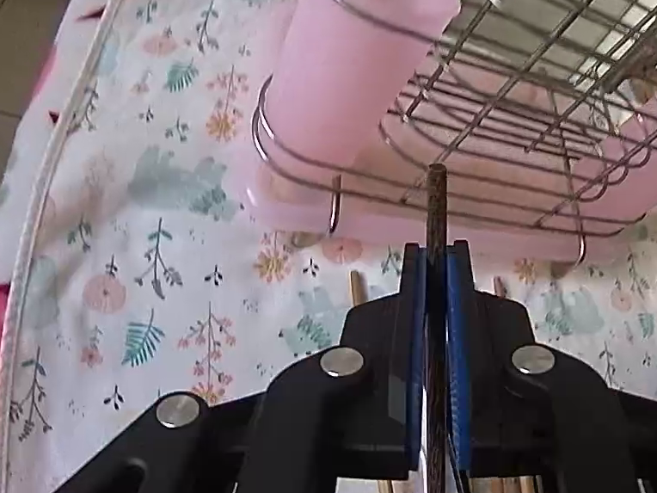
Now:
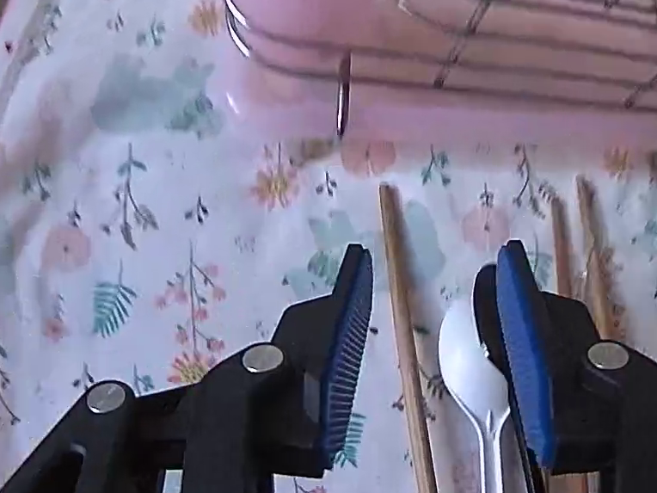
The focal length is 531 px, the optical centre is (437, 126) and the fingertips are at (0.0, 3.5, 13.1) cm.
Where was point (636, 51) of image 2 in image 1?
[545, 188]
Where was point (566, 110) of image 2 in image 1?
[491, 227]
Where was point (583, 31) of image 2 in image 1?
[508, 171]
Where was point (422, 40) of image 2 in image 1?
[395, 170]
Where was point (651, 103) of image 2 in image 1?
[554, 225]
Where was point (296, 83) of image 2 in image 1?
[296, 189]
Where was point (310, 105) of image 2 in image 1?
[310, 207]
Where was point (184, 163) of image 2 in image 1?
[203, 238]
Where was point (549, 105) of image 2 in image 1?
[480, 222]
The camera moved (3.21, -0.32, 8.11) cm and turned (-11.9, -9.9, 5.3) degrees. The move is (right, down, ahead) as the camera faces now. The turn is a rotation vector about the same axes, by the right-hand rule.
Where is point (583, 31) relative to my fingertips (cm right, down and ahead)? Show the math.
Match in image 1: (508, 171)
Lens distortion: too large to triangulate
Estimated depth: about 25.1 cm
Right of the camera: about 7.2 cm
Down from the camera: about -4.7 cm
Offset = (right, down, depth) - fingertips = (7.2, -4.7, 25.1) - (0.0, 3.5, 13.1) = (7.2, -8.2, 12.0) cm
Would the fingertips close on that exact spot? no
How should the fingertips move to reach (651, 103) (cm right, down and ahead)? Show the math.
Match in image 1: (554, 225)
Lens distortion: small
With the camera's turn undone = (554, 225) rotated by (11.9, 9.9, -5.3) degrees = (657, 100)
Parallax in x = 657 - 651 = 6 px, too small to triangulate
Estimated depth: about 24.5 cm
Right of the camera: about 10.5 cm
Down from the camera: about -1.1 cm
Offset = (right, down, depth) - fingertips = (10.5, -1.1, 24.5) - (0.0, 3.5, 13.1) = (10.5, -4.6, 11.4) cm
Would the fingertips close on that exact spot? no
